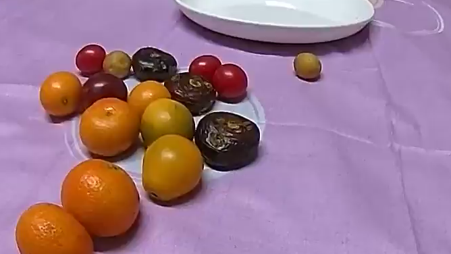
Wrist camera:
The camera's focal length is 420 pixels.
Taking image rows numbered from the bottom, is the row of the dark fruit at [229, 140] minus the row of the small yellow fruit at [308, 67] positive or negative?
Negative
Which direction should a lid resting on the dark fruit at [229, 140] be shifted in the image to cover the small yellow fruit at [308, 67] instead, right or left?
Right
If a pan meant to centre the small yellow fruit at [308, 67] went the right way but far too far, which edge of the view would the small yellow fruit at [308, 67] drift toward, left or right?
Left
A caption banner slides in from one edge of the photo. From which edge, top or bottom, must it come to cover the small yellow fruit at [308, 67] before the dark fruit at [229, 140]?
Top
